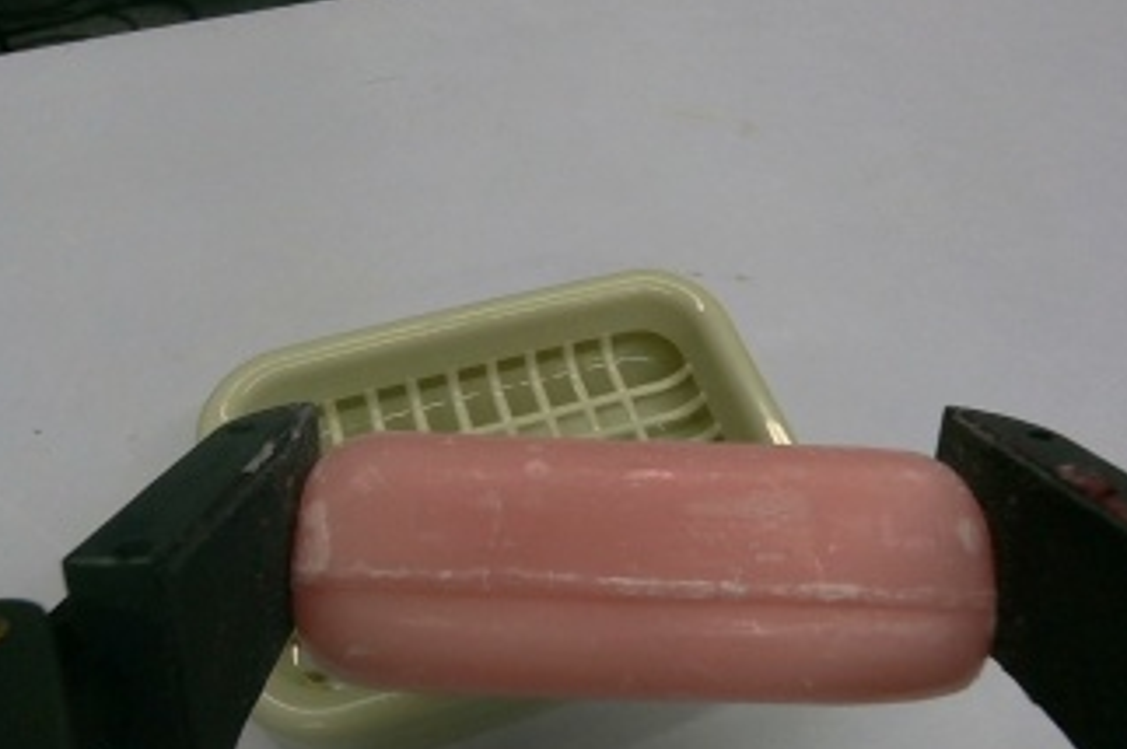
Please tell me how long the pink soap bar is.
approximately 7.3 cm
